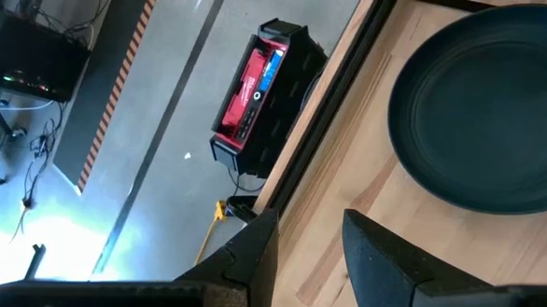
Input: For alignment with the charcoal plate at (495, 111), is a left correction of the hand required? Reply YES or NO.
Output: NO
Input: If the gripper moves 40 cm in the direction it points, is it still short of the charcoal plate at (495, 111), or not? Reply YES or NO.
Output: NO
